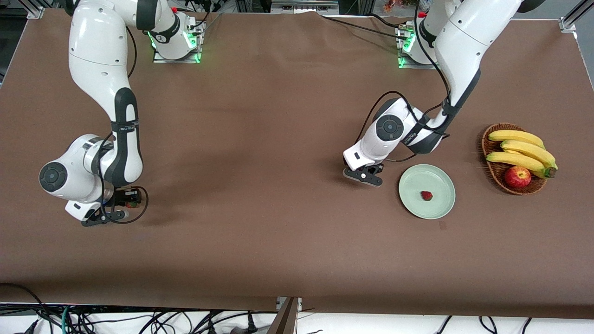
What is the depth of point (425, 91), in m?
1.210
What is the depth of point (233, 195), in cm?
107.4
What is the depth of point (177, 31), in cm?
117.4
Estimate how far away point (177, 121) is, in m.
1.166
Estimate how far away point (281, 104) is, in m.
1.193
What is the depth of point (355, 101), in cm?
119.3
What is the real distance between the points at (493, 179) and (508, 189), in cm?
6.1
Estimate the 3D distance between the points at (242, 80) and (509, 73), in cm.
109.0
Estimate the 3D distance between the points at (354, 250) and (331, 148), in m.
0.376
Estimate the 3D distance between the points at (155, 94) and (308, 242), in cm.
83.2
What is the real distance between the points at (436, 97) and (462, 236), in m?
0.538
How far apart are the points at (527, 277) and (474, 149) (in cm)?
45.8
